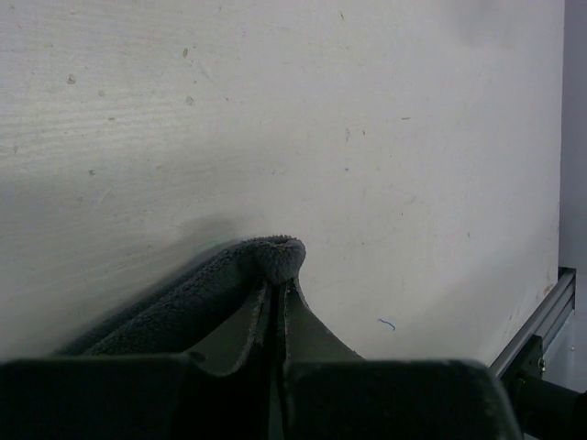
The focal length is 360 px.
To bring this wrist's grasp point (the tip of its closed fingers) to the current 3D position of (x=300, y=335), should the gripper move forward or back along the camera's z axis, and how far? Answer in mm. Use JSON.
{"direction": "back", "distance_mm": 61}

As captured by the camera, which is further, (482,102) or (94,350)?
(482,102)

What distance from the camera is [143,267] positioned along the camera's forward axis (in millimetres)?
139

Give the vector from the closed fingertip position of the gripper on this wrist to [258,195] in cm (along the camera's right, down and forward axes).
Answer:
(-1.2, -3.7, 2.3)

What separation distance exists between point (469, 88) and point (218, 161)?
9.99 inches

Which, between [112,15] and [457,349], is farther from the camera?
[457,349]

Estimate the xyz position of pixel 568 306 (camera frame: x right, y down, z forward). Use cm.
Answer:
(44.8, 13.9, 58.9)

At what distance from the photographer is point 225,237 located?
0.530ft

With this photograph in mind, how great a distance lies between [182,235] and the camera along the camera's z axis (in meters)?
0.15

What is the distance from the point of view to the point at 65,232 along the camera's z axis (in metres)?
0.12

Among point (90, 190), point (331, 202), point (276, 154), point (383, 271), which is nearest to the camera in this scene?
point (90, 190)

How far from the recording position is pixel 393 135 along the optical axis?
0.784ft

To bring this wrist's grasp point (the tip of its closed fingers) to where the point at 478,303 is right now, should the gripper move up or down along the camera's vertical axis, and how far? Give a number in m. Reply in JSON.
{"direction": "down", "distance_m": 0.057}

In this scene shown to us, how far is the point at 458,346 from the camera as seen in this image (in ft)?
1.09

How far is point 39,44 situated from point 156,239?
74 millimetres

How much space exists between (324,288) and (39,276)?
0.14 meters

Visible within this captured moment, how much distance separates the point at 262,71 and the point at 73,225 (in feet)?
0.34

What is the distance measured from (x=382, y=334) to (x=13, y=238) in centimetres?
21.6

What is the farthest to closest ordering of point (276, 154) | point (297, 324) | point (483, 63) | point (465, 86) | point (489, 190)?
point (489, 190) > point (483, 63) > point (465, 86) > point (276, 154) > point (297, 324)

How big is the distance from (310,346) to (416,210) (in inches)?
8.19

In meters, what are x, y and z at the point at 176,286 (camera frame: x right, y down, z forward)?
(-0.051, 0.026, 0.148)

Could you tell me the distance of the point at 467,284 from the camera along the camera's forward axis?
1.100 ft

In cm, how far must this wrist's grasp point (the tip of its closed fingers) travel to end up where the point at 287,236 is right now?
3.8

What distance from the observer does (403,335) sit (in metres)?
0.27

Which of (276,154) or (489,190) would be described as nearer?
(276,154)

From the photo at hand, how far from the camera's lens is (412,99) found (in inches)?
9.88

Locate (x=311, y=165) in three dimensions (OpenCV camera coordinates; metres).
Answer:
(0.006, -0.031, 0.193)
